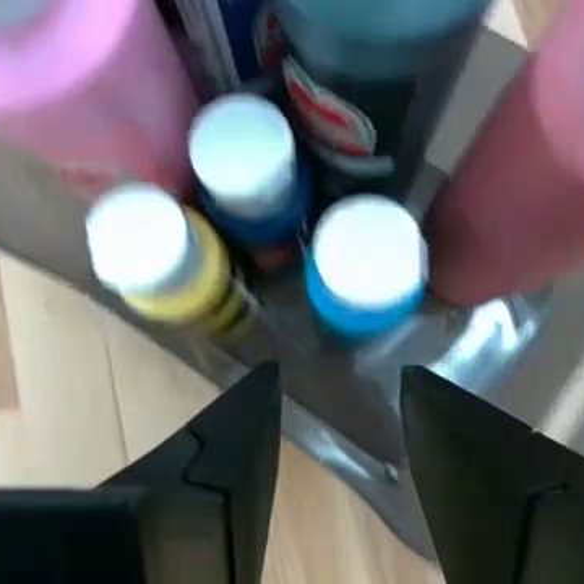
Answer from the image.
Which is closer to the robot gripper's fingertips: the large pink bottle @ [60, 67], or the yellow bottle @ [161, 261]?
1) the large pink bottle
2) the yellow bottle
-> 2
Name the object, the white-capped blue bottle @ [367, 258] or the white cap @ [240, 135], that is closer to the gripper's fingertips.
1) the white-capped blue bottle
2) the white cap
-> 1
